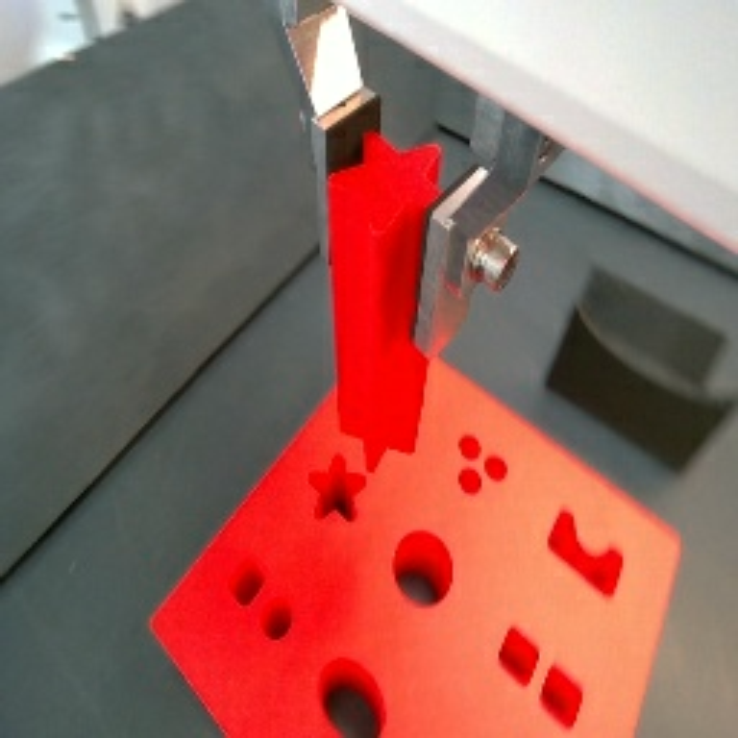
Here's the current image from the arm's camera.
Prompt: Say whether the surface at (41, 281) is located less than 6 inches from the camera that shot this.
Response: no

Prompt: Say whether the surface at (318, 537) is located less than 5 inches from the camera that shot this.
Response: no

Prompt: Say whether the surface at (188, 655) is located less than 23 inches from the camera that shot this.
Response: yes

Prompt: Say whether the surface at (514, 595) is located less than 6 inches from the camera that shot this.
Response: no

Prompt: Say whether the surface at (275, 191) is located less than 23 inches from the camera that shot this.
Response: yes

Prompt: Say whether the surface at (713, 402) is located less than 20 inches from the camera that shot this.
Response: yes

